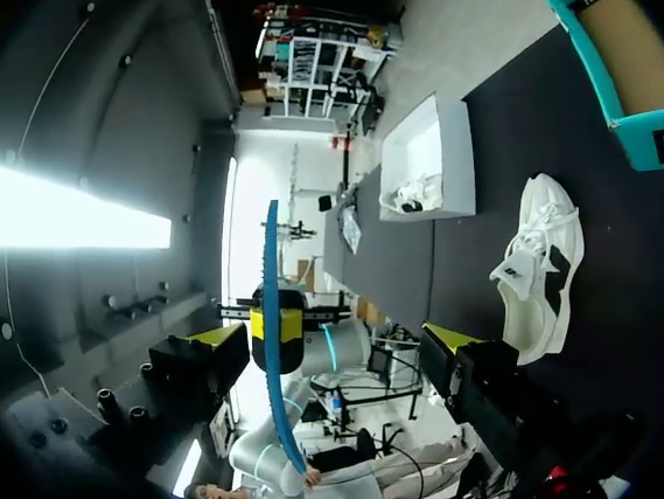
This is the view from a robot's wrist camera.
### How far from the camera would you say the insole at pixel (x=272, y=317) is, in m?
0.16 m

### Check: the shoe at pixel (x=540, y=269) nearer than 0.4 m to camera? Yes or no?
yes

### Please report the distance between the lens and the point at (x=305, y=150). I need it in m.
4.72 m

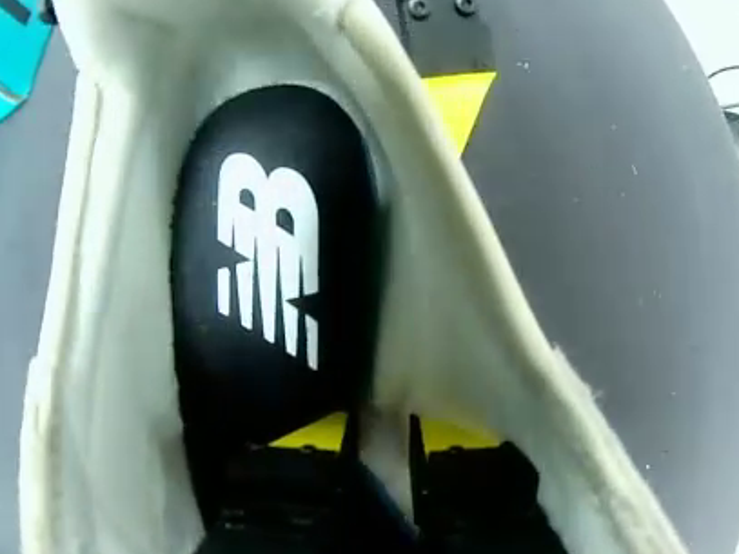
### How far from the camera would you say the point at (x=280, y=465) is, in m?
0.08 m

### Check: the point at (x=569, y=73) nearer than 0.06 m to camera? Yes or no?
no

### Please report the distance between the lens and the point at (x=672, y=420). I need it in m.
0.13 m

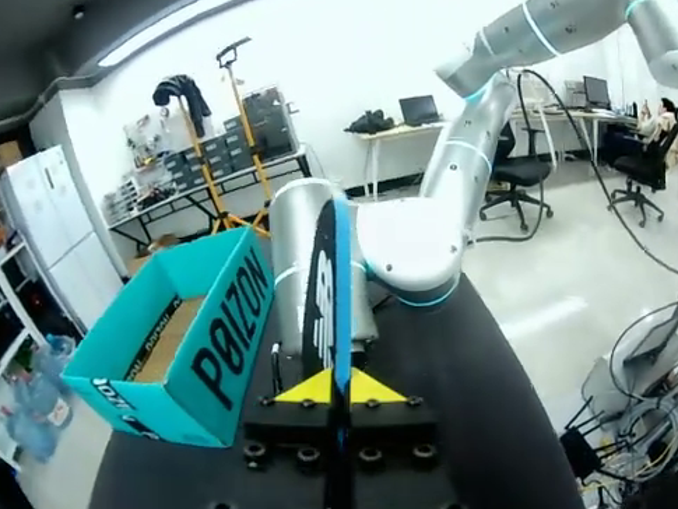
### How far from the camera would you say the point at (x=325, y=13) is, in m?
2.22 m

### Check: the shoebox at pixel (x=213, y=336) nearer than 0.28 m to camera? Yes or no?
no

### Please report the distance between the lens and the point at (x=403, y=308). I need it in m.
0.51 m

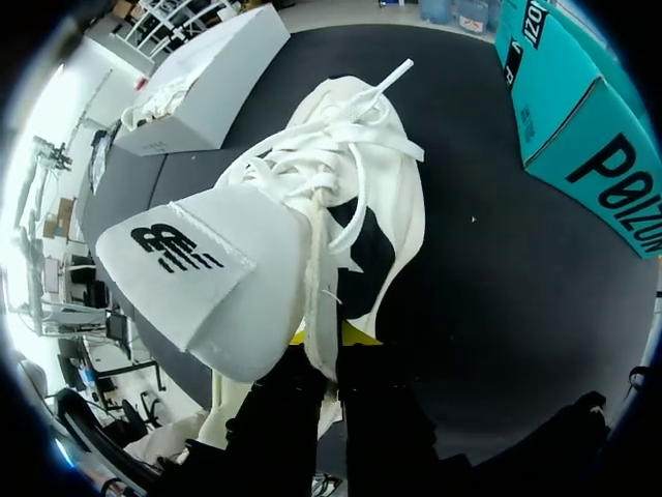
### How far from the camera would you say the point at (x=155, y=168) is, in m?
0.33 m

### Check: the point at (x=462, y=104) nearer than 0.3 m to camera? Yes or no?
yes

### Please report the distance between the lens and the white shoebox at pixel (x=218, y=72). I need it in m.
0.20 m

